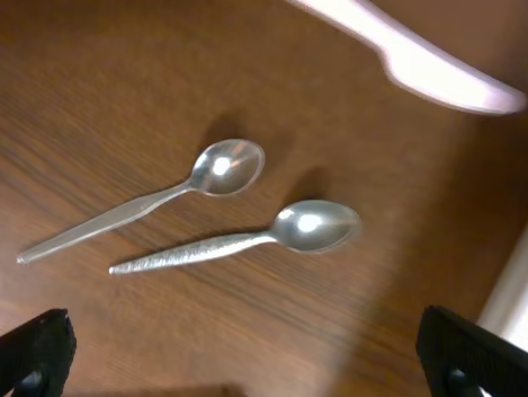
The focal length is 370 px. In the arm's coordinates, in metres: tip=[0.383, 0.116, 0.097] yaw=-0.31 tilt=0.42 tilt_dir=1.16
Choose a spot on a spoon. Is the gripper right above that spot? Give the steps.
Spoon: pixel (229, 164)
Going straight down, the gripper lands at: (238, 254)
Offset right in the image: about -0.005 m
Offset up in the image: about 0.048 m
Image right, in the arm's axes = (cos(yaw), sin(yaw)) = (cos(-0.31), sin(-0.31)) = (0.952, -0.305)
Image up, in the arm's axes = (-sin(yaw), cos(yaw)) = (0.305, 0.952)
Move = offset right * image right + offset up * image up = -0.005 * (0.952, -0.305) + 0.048 * (0.305, 0.952) = (0.010, 0.047) m
Goal = tip + move = (0.383, 0.116) + (0.010, 0.047) = (0.393, 0.163) m
Distance to move = sqrt(0.010^2 + 0.047^2) = 0.048 m
Lined up (within 0.02 m)? 0.048 >= 0.02, so no
